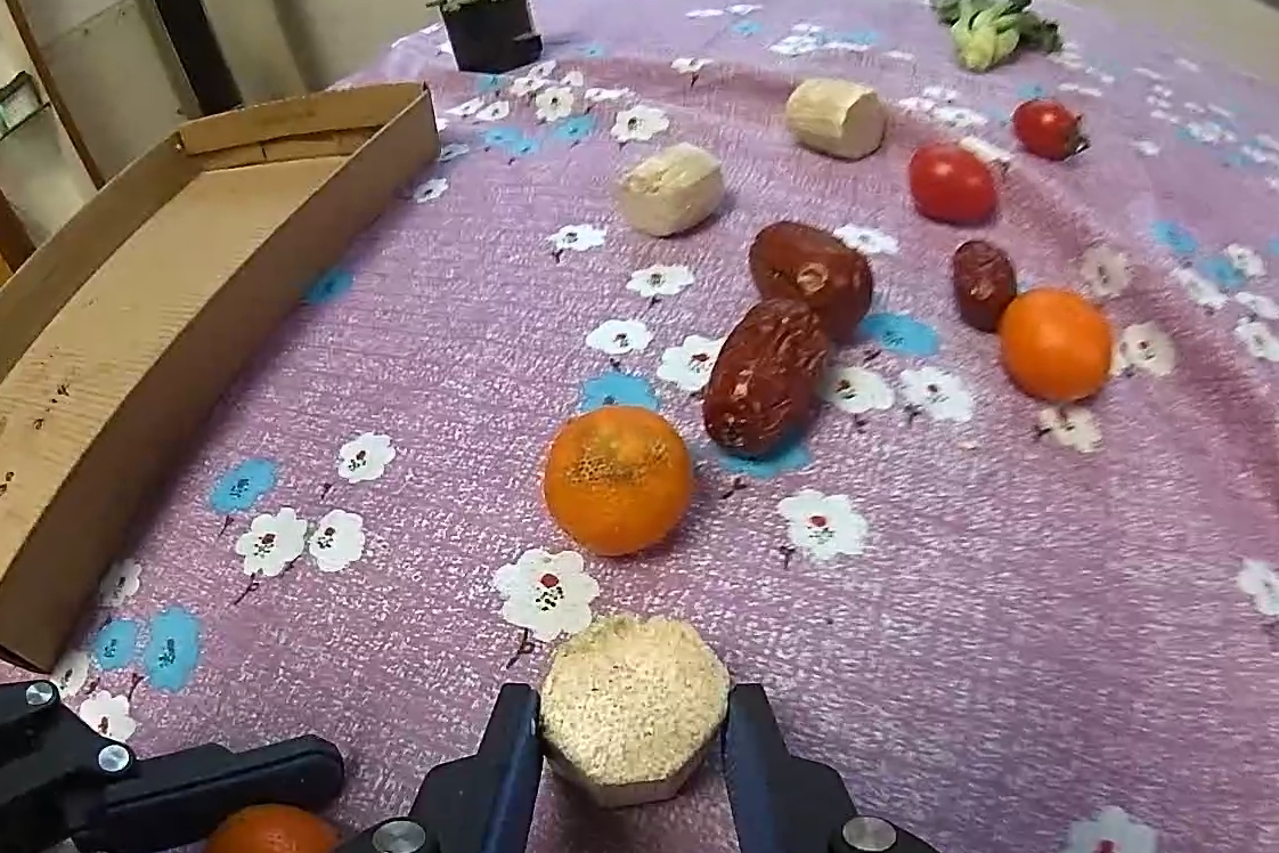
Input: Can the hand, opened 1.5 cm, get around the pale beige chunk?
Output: no
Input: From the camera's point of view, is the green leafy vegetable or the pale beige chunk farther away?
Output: green leafy vegetable
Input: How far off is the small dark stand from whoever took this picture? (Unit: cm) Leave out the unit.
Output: 35.4
